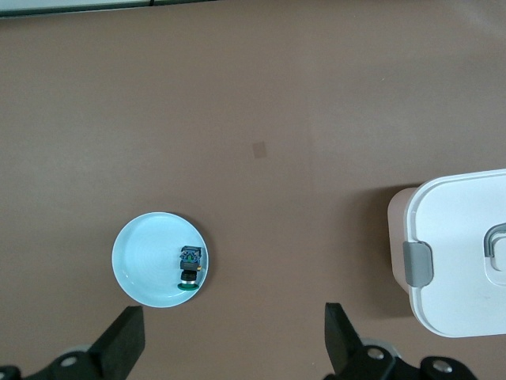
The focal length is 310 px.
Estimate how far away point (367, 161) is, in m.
0.574
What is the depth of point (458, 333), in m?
0.445
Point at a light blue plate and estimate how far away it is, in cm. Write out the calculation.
Pixel: (148, 245)
Edges: (112, 260), (208, 260)
Span in pixels = 208 − 112 = 96 px
True span ≈ 18.3 cm
Distance from the camera = focal length × true span / span in pixels = 310 × 18.3 / 96 = 59.1 cm
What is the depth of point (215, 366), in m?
0.606
